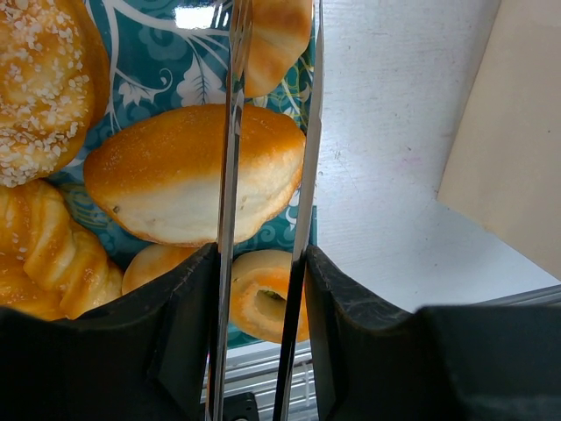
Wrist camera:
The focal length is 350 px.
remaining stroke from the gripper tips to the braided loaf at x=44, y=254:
1.4 inches
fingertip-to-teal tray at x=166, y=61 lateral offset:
left 2.6 inches
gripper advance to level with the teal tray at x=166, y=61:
5.4 inches
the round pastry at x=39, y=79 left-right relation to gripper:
left
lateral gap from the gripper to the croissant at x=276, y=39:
right 0.2 inches
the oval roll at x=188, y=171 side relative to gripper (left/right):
left
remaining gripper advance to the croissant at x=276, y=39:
5.0 inches
